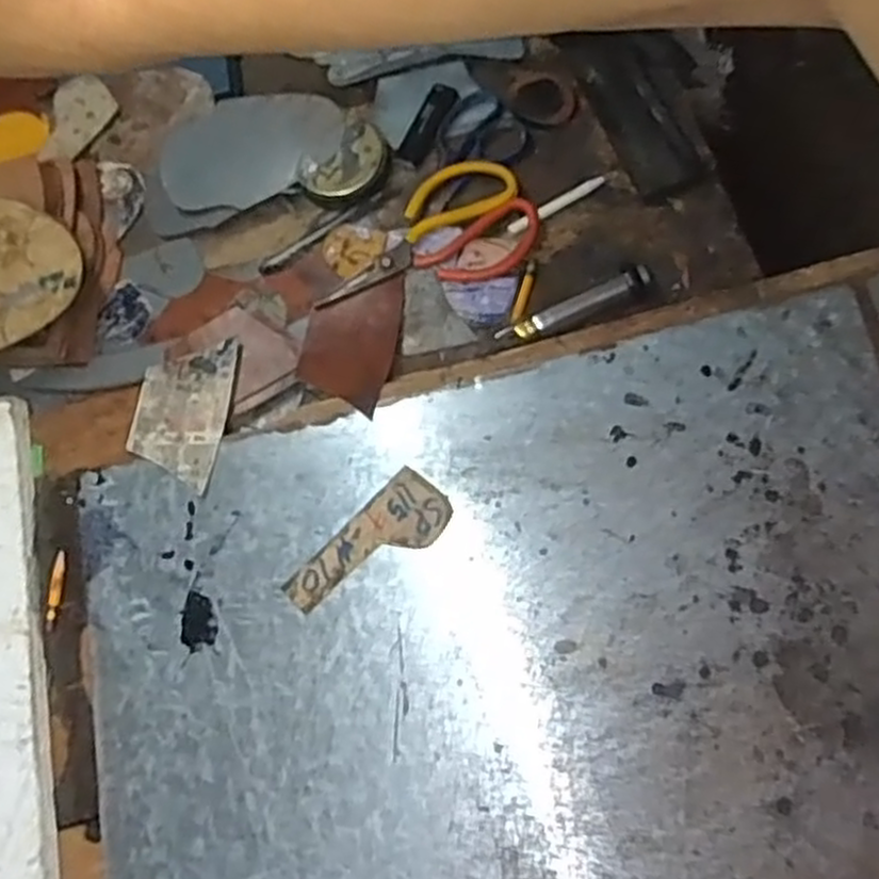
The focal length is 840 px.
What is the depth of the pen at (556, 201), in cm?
66.8
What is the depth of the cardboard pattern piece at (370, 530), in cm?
58.8
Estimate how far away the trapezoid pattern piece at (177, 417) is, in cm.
63.6
